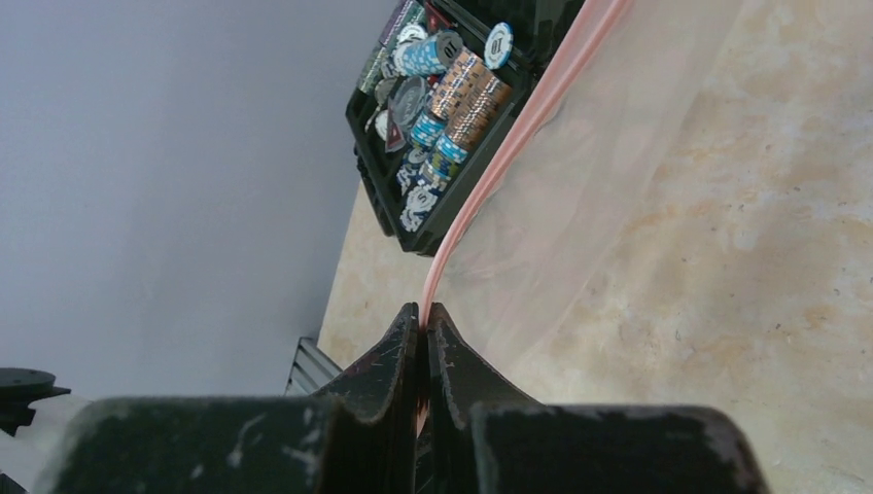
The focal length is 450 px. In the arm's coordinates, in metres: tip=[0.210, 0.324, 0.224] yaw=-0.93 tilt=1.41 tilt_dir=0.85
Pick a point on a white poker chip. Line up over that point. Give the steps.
White poker chip: pixel (498, 43)
Where the gripper would land: (701, 374)
Error right in the image ≈ -0.072 m
Error up in the image ≈ 0.292 m
Image right, in the arm's axes = (cos(yaw), sin(yaw)) = (cos(-0.93), sin(-0.93)) = (0.598, -0.802)
Image up, in the arm's axes = (-sin(yaw), cos(yaw)) = (0.802, 0.598)
Move = error right × image right + error up × image up = -0.072 × (0.598, -0.802) + 0.292 × (0.802, 0.598) = (0.191, 0.232) m
New position = tip + move = (0.210, 0.324) + (0.191, 0.232) = (0.401, 0.556) m
Length of the move = √(0.191² + 0.232²) = 0.301 m
Lined up already (within 0.02 m)? 0.301 ≥ 0.02, so no
